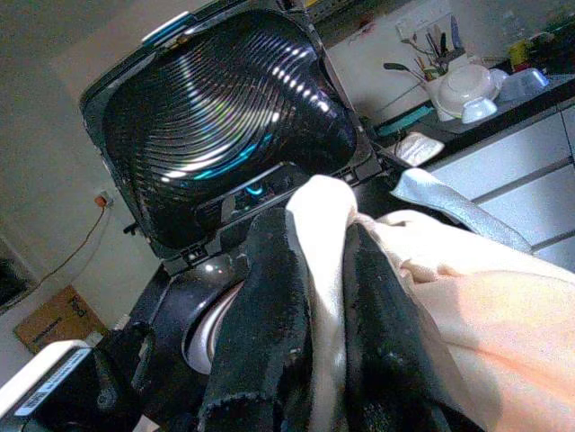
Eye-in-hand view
1. the surface at [339, 289] vs the surface at [511, 149], which is further away
the surface at [511, 149]
2. I wonder if the surface at [553, 366] is further away from the camera than the surface at [484, 119].
no
3. What's the difference between how far the surface at [552, 82] is and how far the surface at [363, 257] is from the camera (cm)?
96.5 cm
4. Can you tell how far the surface at [203, 101] is from the camera (cm)?
64.9 cm
5. Report the point-to-point distance between the surface at [203, 101] and the surface at [339, 289]. In cm, please.
63.7 cm
6. So how far is the surface at [511, 149] from the surface at [363, 257] (cm)?
114.6 cm
